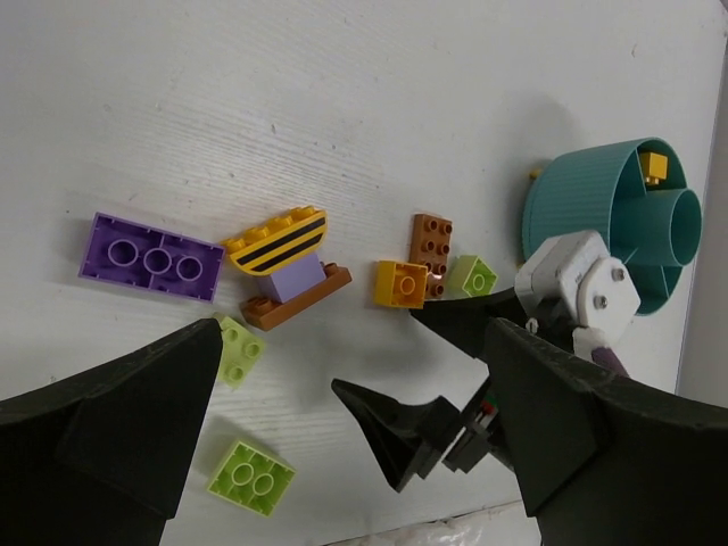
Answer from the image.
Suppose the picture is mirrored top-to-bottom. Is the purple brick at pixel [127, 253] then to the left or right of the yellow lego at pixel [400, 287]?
left

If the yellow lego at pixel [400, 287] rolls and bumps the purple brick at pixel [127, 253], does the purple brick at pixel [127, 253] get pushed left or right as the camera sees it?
left

